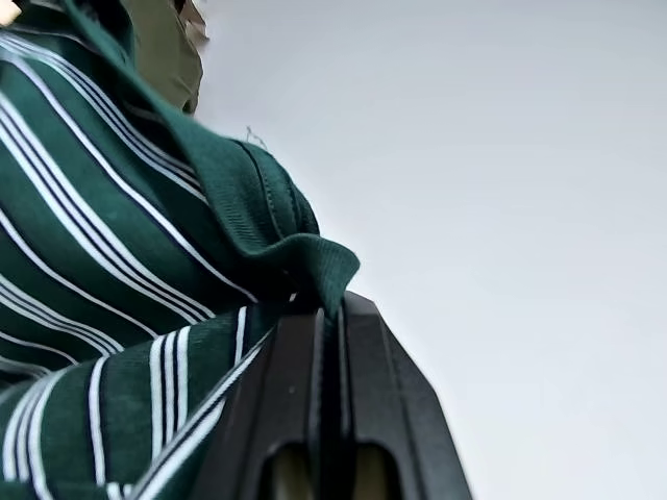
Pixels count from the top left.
[INFO] extra camera distance the point at (191,310) compared to the point at (326,274) (cm): 2.8
[INFO] range to the point at (352,340) (cm): 6.8
[INFO] distance from camera to the point at (214,203) (cm): 9.9
